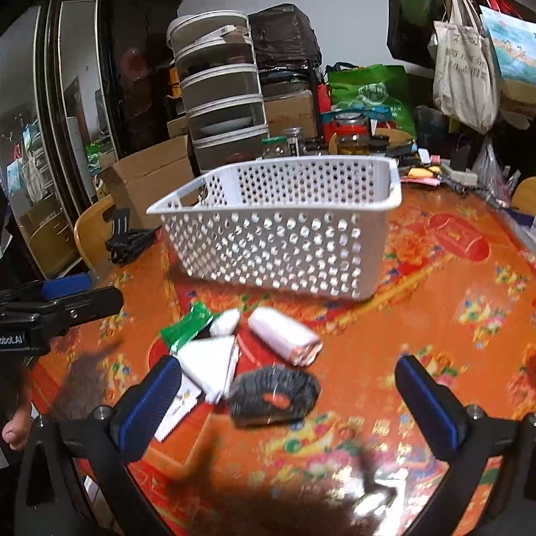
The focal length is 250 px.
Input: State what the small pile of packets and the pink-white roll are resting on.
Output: They are resting on the orange, flower-patterned tabletop.
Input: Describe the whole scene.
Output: A cluttered table with an orange floral covering holds a white perforated container, with a few small items, including a green packet and a black wrapped item, in front of it. Dark gripper fingers with blue pads reach in from the lower edges. Stacked plastic containers, cardboard boxes, jars and bags fill the background.
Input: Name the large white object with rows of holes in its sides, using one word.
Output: Basket
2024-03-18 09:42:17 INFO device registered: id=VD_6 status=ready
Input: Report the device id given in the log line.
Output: The device id is VD_6.
